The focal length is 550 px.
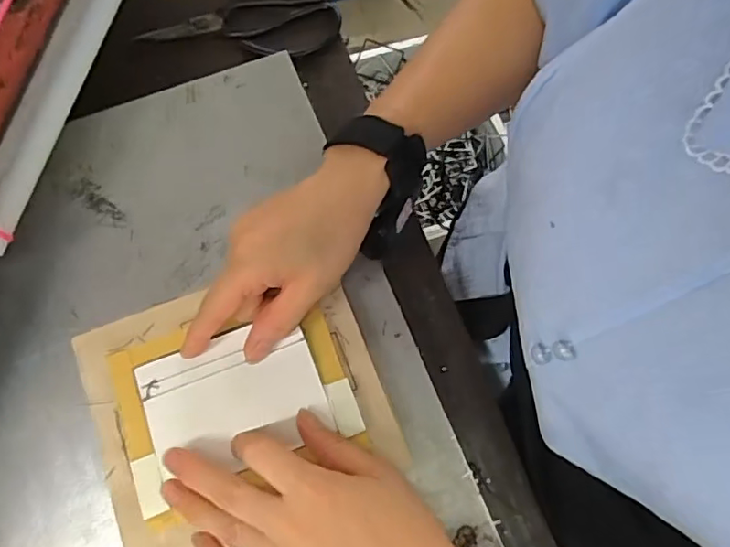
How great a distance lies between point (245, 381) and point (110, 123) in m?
0.234

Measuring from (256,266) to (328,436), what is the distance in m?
0.108

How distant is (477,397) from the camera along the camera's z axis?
1.358 feet

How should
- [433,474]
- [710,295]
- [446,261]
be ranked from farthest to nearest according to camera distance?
[446,261]
[433,474]
[710,295]

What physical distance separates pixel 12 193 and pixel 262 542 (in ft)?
0.868

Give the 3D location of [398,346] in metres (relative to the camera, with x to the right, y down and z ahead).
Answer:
(0.023, 0.051, 0.389)

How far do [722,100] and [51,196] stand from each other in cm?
41.9

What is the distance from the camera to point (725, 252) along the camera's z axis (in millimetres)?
228

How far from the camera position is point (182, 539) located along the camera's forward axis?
0.332m

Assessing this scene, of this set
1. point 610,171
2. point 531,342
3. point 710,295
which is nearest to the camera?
point 710,295

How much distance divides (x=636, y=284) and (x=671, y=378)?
44 millimetres

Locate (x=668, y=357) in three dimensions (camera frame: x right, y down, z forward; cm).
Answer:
(13.7, 3.8, 25.1)

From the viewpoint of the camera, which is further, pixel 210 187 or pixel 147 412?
pixel 210 187

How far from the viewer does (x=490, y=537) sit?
357 mm

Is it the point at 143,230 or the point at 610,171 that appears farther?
the point at 143,230

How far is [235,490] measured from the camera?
295 mm

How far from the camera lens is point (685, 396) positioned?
0.246m

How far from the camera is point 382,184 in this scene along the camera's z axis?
1.108ft

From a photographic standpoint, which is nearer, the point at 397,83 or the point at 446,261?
the point at 397,83

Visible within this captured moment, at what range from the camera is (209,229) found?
0.410 metres

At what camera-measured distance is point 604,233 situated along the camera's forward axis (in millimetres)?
267

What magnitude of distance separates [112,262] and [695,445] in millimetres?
373

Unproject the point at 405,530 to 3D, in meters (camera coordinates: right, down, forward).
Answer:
(0.021, 0.132, 0.283)
